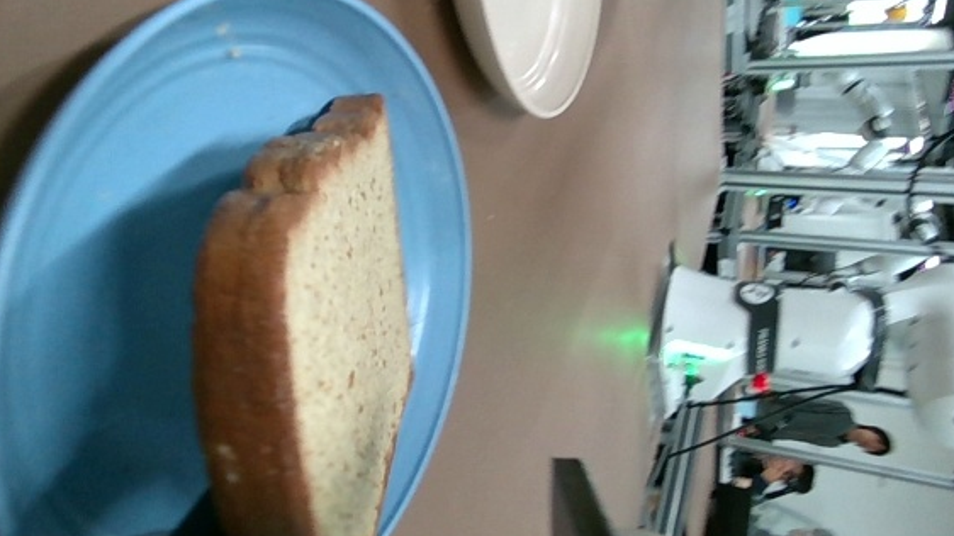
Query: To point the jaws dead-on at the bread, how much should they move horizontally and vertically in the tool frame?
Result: Left by 1.3 cm and up by 5.3 cm.
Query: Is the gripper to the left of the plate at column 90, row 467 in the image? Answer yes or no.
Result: No.
